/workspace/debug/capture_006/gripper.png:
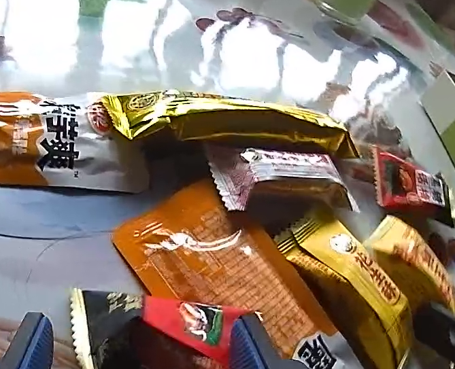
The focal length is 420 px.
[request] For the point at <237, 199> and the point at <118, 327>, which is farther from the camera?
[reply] the point at <237, 199>
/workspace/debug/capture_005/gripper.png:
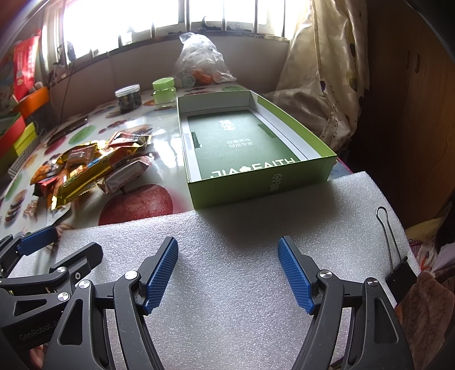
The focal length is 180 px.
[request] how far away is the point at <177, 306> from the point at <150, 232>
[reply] 6.3 cm
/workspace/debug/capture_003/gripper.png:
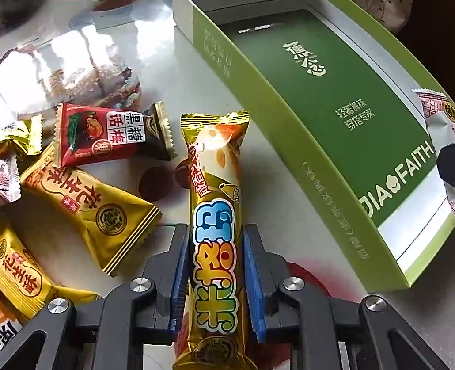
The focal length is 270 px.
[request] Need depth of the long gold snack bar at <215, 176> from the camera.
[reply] 11.8 cm
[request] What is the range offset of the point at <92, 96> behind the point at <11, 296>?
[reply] 6.9 cm
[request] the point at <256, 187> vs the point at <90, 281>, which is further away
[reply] the point at <256, 187>
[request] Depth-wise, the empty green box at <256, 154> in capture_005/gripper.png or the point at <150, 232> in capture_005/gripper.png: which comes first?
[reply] the point at <150, 232> in capture_005/gripper.png
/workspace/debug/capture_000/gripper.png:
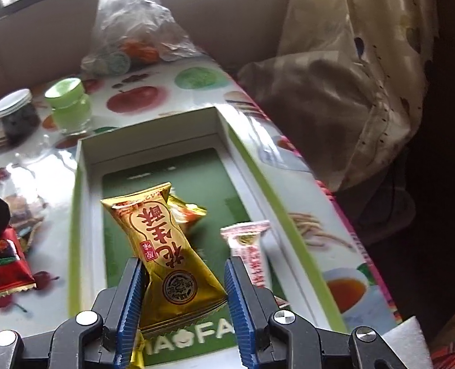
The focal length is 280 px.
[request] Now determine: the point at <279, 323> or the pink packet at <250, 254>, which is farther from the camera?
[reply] the pink packet at <250, 254>
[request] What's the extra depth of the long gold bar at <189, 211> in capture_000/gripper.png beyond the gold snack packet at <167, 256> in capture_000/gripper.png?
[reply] 9.8 cm
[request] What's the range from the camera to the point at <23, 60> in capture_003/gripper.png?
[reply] 16.5 cm
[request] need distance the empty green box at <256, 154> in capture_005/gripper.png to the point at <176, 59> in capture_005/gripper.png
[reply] 61.2 cm
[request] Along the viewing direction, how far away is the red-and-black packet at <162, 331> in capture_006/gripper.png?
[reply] 11.3 cm
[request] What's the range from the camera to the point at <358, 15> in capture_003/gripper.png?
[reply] 18.9 cm
